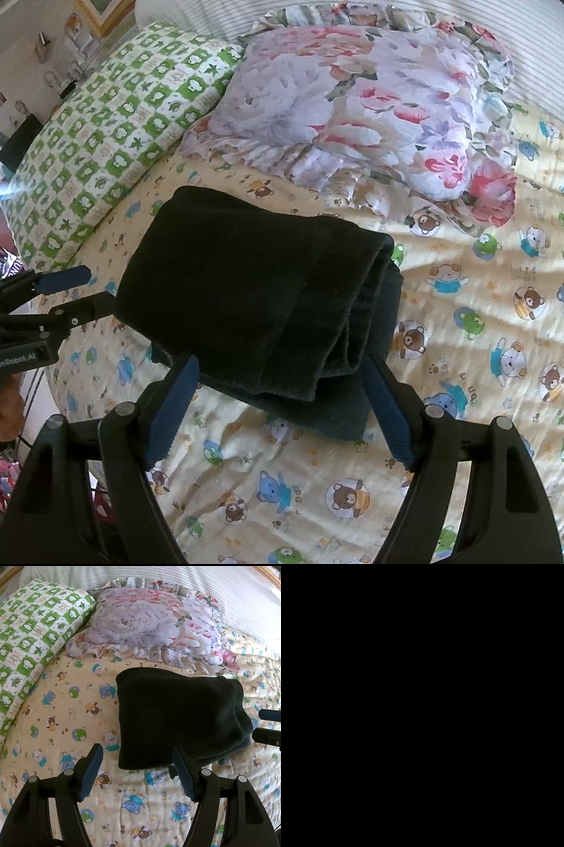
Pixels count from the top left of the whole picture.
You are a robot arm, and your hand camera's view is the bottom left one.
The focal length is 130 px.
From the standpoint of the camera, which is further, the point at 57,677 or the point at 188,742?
the point at 57,677

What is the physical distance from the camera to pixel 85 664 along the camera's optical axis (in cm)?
26.9

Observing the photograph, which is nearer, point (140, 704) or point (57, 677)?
point (140, 704)

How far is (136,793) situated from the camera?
0.165 meters

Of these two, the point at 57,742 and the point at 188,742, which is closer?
the point at 188,742

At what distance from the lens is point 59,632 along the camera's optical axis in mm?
253

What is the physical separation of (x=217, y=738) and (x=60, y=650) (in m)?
0.408

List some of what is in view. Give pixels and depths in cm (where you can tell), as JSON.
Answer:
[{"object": "yellow quilt", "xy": [58, 704], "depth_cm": 22.3}, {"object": "green checked pillow", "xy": [10, 637]}, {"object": "floral ruffled pillow", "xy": [155, 624], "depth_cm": 26.7}, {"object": "black pants", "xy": [174, 722], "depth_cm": 15.2}]

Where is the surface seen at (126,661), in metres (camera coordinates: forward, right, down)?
(0.275, -0.029, -0.098)

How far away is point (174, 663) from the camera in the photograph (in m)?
0.282

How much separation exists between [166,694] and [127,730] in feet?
0.213

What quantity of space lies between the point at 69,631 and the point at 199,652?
344 mm

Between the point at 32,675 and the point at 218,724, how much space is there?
363 millimetres

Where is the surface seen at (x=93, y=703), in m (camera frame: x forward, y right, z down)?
(0.230, -0.083, -0.005)

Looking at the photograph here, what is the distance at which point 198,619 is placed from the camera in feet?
0.889

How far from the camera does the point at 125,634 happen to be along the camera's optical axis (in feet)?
0.924

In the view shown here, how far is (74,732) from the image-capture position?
20.2cm

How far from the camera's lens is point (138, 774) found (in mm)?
179
